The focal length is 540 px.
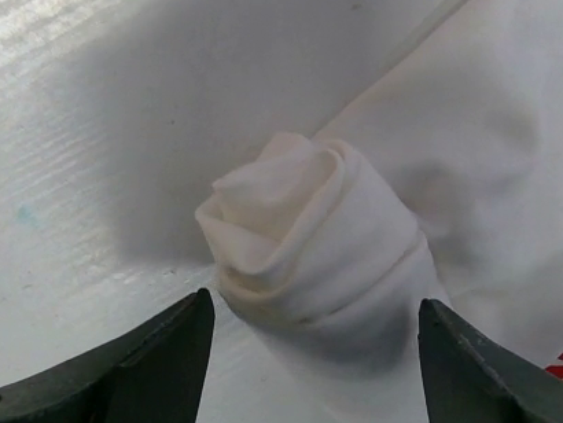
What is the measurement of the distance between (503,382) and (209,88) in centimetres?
10.1

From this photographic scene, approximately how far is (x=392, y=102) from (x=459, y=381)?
0.274 feet

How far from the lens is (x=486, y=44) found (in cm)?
15.0

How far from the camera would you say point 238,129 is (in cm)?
15.0

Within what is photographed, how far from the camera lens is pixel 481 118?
158 millimetres

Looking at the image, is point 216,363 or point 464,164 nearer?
point 464,164

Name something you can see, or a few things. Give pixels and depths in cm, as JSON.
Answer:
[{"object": "desk", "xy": [24, 117], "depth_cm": 14.0}]

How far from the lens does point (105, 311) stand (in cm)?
16.8

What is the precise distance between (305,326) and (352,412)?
0.042 metres

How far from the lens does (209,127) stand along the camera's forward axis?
148 mm

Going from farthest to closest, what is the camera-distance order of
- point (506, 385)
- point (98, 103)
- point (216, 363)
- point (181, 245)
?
point (216, 363), point (181, 245), point (98, 103), point (506, 385)

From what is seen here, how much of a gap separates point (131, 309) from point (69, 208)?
0.037m

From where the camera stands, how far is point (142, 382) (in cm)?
9.9

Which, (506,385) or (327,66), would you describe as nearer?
(506,385)

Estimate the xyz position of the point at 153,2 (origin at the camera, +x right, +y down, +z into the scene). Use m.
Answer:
(-0.030, -0.049, 0.134)

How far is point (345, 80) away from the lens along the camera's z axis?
0.148 metres

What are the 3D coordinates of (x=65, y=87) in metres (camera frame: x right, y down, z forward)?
(-0.052, -0.030, 0.139)

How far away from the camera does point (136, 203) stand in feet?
0.507
